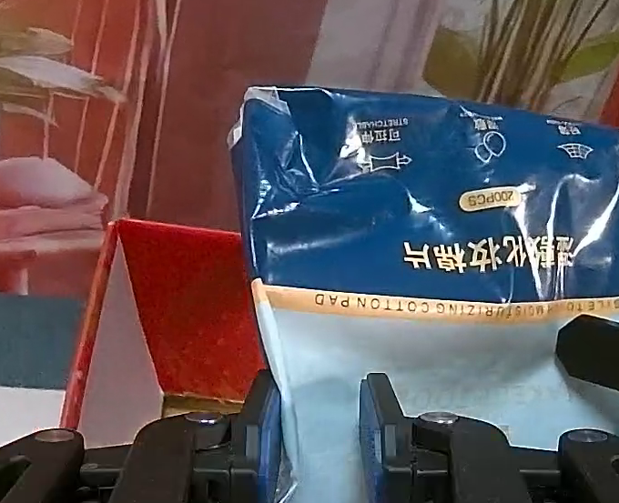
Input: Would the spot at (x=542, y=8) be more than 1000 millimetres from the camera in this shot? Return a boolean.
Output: False
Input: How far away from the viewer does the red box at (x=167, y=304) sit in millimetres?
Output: 342 millimetres from the camera.
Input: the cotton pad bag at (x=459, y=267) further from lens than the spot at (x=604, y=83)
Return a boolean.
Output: False
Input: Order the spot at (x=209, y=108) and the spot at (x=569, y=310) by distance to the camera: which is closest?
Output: The spot at (x=569, y=310), by the look of it.
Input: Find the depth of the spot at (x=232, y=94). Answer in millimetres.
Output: 519 millimetres.
